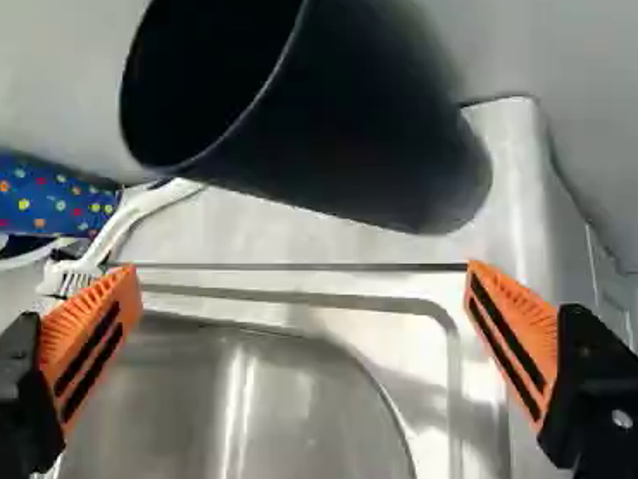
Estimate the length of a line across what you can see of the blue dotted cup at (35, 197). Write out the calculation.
Physical size: about 7.8 cm
Edges: (32, 234), (39, 160)
Apparent size = sqrt((39 - 32)^2 + (234 - 160)^2) = 74 px
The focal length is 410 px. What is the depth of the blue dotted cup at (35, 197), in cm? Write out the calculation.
Distance = focal length * physical size / apparent size = 410 * 7.8 / 74 = 43.2 cm
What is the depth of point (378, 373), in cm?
23.1
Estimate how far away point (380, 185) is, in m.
0.148
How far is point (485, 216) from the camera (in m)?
0.215
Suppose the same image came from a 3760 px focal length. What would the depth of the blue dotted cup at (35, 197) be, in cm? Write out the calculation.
Distance = focal length * physical size / apparent size = 3760 * 7.8 / 74 = 396.3 cm
